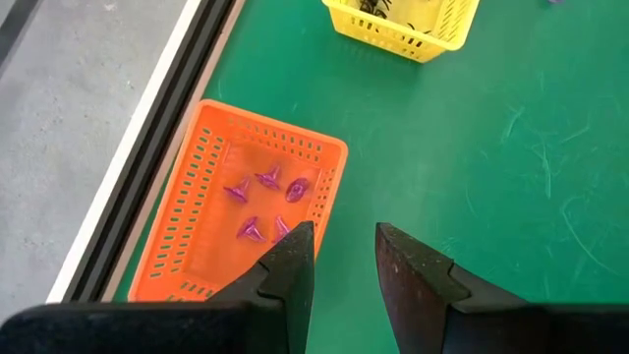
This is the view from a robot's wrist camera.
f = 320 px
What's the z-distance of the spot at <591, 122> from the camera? Approx. 28.9 centimeters
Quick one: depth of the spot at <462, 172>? Approx. 28.2 centimeters
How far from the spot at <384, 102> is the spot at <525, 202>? Approx. 15.3 centimeters
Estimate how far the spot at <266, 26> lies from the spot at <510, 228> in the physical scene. Approx. 28.5 centimeters
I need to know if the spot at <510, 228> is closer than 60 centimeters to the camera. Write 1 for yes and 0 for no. 1
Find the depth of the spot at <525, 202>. Approx. 28.1 centimeters
